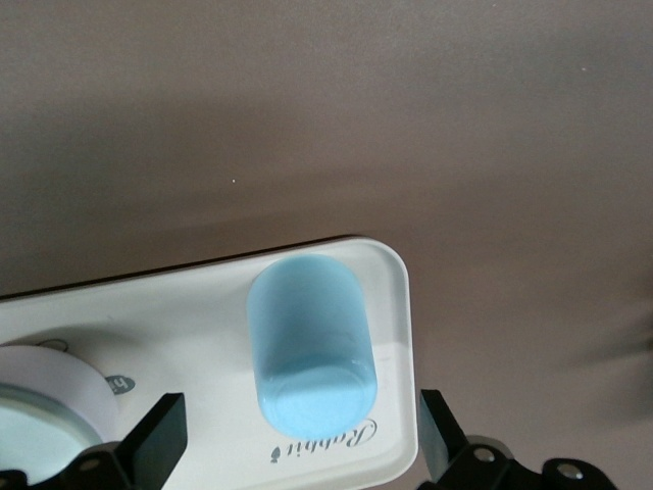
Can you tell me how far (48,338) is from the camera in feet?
0.78

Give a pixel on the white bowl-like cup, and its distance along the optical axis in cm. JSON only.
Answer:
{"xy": [46, 403], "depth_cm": 20.2}

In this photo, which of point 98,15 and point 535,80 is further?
point 535,80

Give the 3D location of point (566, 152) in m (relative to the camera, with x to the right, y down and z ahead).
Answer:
(0.148, -0.061, 0.245)

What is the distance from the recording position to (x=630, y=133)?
24.7 cm

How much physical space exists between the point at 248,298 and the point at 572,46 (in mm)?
238

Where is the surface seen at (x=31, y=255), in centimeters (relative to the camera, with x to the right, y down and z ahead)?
(-16.7, 0.4, 21.9)

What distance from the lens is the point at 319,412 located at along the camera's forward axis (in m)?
0.17

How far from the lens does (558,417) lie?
0.34 meters

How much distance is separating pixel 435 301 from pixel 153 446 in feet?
0.66

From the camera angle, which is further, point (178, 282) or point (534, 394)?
point (534, 394)

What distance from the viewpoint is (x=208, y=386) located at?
0.27 meters

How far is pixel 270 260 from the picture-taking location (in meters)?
0.24

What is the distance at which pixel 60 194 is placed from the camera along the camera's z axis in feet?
0.69

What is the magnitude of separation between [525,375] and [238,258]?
24.6cm

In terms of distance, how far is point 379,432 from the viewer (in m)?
0.31

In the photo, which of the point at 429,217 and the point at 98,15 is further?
the point at 429,217

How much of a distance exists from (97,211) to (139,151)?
4.2 centimetres
